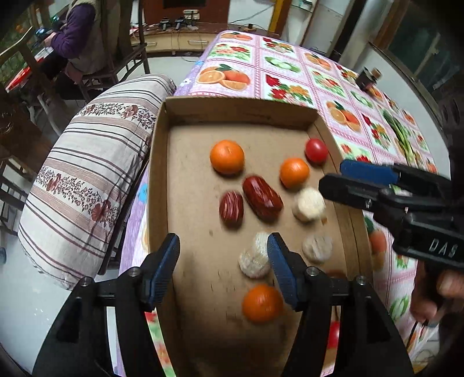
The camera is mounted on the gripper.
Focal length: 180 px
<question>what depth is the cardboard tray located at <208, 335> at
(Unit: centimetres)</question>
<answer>12.2cm.</answer>
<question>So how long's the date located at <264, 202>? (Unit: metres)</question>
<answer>0.045m.</answer>
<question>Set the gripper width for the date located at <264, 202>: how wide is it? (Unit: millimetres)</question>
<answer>26mm.</answer>
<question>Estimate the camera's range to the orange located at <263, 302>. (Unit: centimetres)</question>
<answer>11.7cm.</answer>
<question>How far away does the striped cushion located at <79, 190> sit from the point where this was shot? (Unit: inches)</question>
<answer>12.7in.</answer>
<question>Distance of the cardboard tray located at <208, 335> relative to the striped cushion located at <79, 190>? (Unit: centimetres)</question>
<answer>40.6cm.</answer>
